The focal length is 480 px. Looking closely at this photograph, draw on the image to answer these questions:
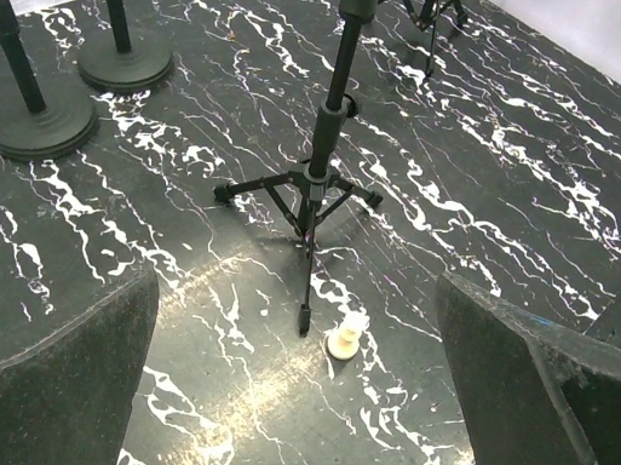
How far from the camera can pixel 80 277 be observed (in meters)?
0.402

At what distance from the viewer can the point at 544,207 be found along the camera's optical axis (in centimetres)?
52.6

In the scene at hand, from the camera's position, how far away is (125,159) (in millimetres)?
480

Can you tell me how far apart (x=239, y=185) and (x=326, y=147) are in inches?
5.05

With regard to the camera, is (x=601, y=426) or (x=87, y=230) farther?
(x=87, y=230)

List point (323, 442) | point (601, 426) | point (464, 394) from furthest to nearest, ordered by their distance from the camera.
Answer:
point (323, 442)
point (464, 394)
point (601, 426)

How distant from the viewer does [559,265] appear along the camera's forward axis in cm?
48.4

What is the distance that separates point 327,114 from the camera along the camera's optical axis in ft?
1.051

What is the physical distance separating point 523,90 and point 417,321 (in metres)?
0.399

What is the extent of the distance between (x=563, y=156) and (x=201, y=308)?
0.465 meters

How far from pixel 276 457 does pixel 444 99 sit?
1.526 feet

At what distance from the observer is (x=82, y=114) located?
0.487 meters

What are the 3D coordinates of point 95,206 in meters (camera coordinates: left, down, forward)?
(0.204, -0.025, 0.444)

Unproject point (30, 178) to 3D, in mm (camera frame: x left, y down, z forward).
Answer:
(271, -52, 451)

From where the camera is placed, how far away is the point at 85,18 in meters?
0.596

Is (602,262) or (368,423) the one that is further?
(602,262)

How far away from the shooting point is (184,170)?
1.584 feet

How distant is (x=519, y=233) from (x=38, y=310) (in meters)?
0.462

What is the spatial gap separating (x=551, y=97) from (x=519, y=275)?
30.9cm

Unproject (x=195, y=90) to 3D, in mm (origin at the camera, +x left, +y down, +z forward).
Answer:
(135, -167, 551)

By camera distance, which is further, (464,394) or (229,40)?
(229,40)

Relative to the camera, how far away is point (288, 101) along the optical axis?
56.3cm

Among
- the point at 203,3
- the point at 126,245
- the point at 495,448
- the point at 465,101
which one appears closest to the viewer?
the point at 495,448
